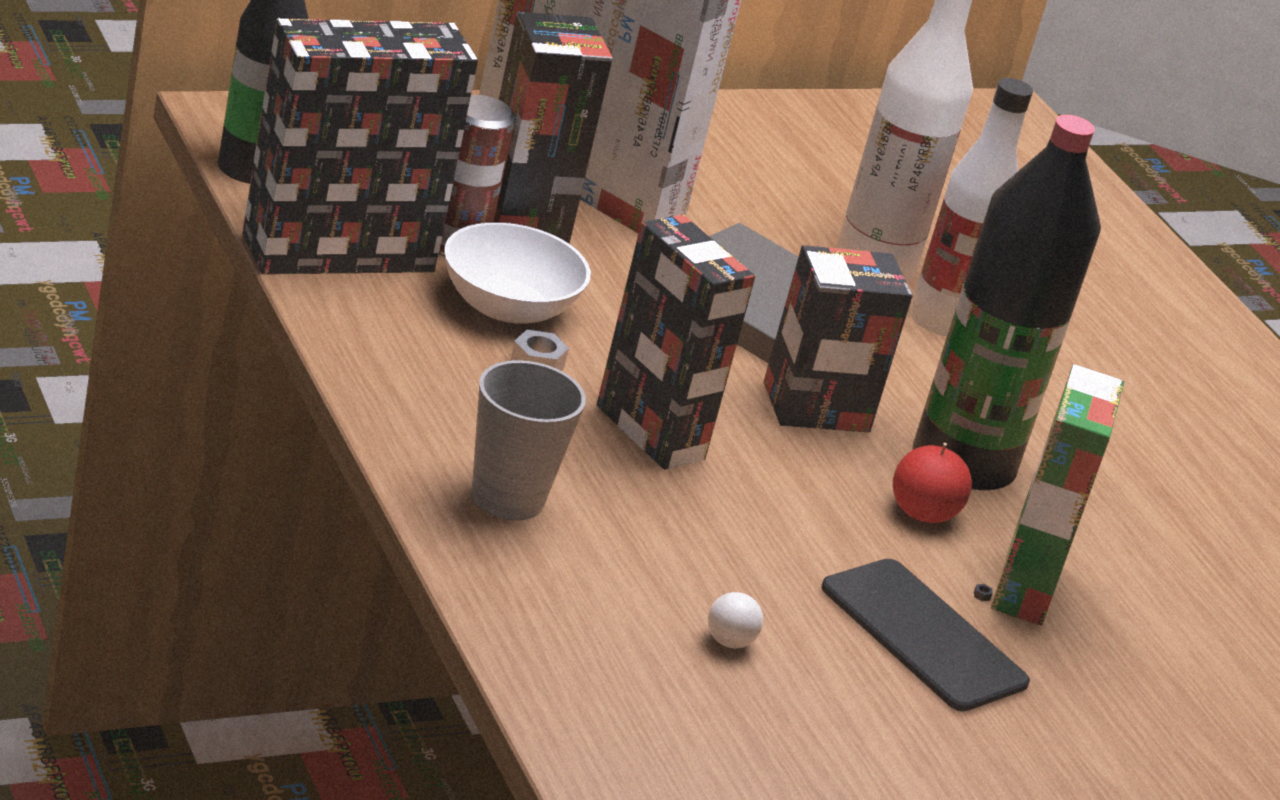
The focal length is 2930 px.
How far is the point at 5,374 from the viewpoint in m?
3.572

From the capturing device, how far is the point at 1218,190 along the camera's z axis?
472.9 centimetres

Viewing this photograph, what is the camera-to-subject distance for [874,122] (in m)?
2.550

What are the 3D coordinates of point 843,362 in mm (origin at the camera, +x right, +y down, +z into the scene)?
(162, -30, 2340)

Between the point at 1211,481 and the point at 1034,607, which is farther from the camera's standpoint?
the point at 1211,481

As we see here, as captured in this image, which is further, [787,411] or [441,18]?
[441,18]

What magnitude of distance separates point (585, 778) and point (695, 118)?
2.525 ft

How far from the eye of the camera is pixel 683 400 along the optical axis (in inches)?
88.19

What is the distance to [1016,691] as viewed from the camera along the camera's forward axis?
212.5 cm

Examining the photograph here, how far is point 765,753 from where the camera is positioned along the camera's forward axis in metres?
2.009

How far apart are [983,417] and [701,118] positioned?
407mm

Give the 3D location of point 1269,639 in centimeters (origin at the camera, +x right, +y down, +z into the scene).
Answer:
(48.5, 18.4, 225.8)

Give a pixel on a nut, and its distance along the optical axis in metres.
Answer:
[540, 349], 2.369 metres

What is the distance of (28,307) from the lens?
3.705 m

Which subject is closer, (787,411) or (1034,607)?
(1034,607)

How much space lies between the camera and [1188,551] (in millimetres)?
2339

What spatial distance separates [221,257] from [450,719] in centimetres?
67.0

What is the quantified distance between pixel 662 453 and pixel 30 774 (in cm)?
101.9
